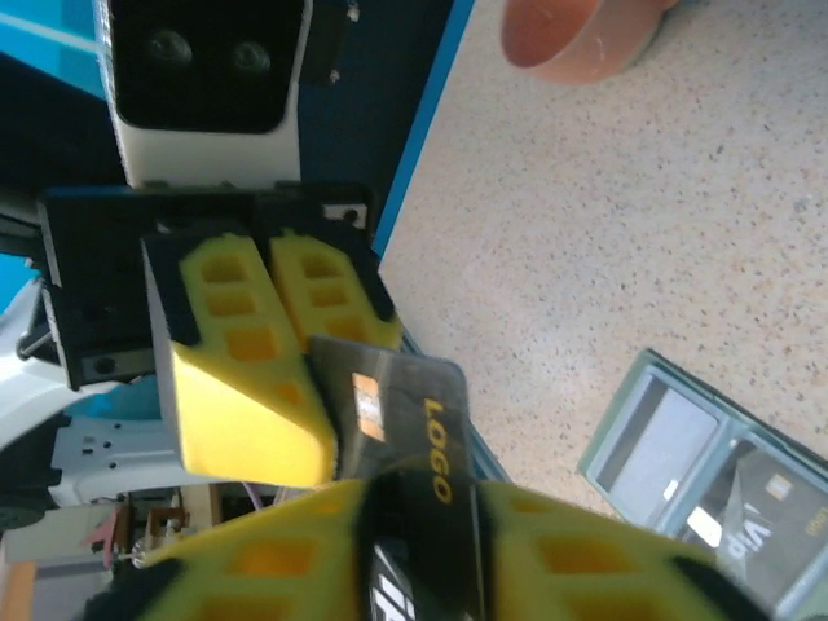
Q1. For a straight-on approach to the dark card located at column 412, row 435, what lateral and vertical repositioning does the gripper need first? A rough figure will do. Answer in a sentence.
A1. Go 0 cm left and 2 cm up.

